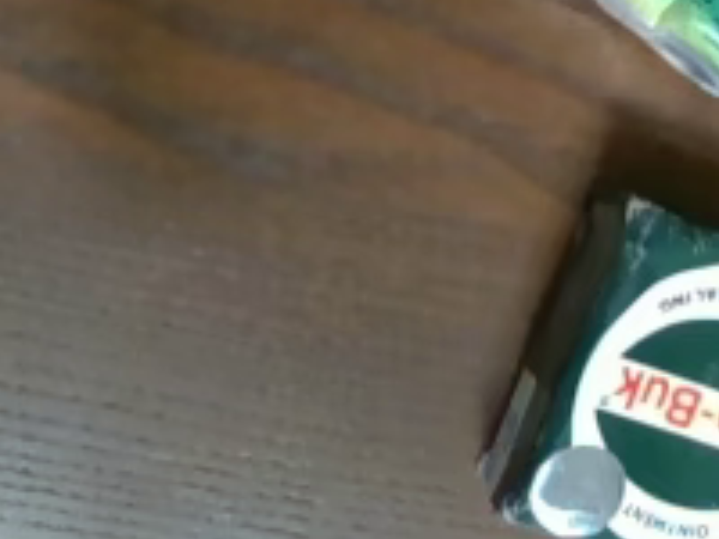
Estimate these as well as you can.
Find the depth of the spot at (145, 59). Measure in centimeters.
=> 20.8 cm
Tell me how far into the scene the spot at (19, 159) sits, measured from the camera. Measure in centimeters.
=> 20.8 cm
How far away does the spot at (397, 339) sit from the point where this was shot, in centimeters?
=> 22.0 cm
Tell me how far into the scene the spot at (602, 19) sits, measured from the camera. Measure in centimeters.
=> 21.6 cm
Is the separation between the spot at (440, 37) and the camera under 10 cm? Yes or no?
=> no
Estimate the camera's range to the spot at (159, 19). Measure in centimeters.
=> 20.7 cm
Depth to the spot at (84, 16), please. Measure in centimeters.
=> 20.6 cm
